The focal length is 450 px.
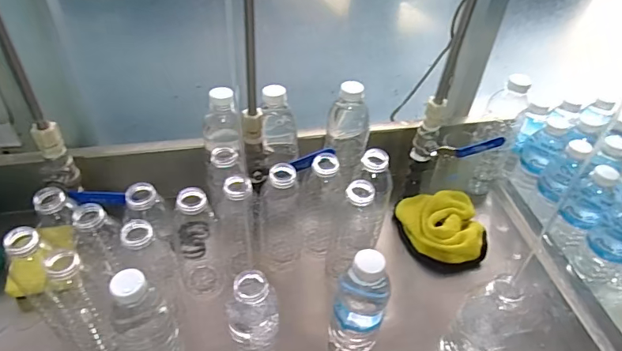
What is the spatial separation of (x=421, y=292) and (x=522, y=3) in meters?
0.48

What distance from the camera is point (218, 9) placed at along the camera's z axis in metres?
0.64

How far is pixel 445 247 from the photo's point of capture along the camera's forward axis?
0.66m

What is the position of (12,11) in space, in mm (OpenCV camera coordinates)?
(-403, -221, 592)

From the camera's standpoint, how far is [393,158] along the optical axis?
0.78 metres

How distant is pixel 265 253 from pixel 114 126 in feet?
1.13

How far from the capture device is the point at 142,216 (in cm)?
52.1

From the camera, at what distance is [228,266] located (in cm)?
64.0

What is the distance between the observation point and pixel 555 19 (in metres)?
0.71

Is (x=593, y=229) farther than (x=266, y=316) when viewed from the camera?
Yes

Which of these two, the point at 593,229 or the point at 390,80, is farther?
the point at 390,80

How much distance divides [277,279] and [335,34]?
40.1cm

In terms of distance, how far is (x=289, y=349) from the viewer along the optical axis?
644 millimetres

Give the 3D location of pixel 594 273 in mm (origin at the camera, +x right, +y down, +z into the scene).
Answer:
(435, 150, 699)

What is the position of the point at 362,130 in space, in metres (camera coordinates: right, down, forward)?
(0.073, -0.064, 0.645)

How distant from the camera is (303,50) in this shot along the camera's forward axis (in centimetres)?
73.8

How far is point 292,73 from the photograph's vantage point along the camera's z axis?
2.440 ft

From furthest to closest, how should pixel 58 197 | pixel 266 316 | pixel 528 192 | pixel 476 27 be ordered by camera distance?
pixel 528 192 → pixel 476 27 → pixel 58 197 → pixel 266 316

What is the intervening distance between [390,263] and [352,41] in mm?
378

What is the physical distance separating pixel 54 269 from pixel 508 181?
27.70 inches

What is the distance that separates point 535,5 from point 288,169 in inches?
18.04

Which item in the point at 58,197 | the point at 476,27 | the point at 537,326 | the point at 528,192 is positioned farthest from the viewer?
the point at 528,192

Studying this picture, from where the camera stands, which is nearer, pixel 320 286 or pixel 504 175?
pixel 320 286
